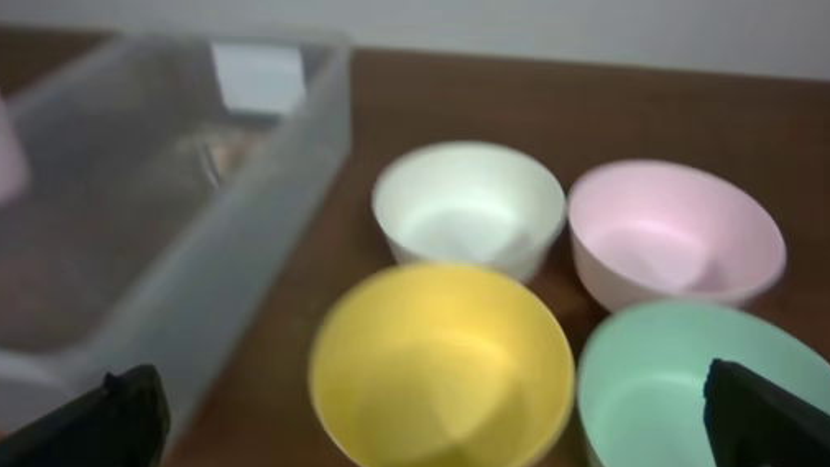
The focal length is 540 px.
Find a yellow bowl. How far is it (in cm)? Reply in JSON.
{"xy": [441, 374], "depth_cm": 29.0}
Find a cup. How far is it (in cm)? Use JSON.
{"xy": [653, 347], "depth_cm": 27.6}
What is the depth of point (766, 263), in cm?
29.4
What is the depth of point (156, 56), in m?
0.453
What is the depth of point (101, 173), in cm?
41.6
